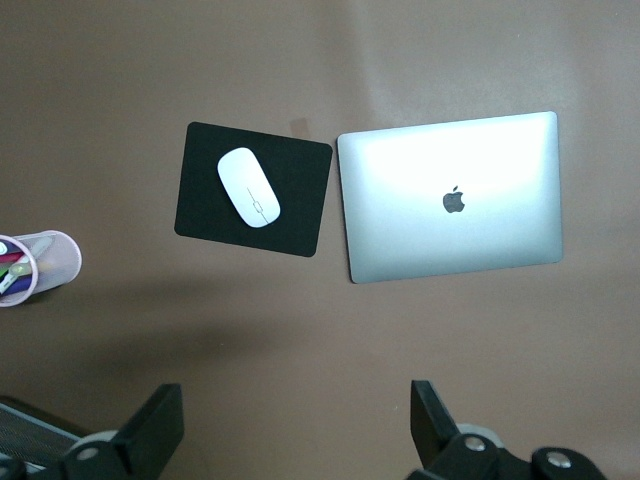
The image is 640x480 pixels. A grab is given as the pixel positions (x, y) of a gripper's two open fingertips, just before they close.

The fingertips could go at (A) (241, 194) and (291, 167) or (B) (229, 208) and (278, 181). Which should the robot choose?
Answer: B

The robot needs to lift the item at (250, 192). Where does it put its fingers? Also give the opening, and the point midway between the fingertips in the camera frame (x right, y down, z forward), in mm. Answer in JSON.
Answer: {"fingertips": [[226, 200], [274, 176]], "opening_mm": 76, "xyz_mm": [-101, -78, 541]}

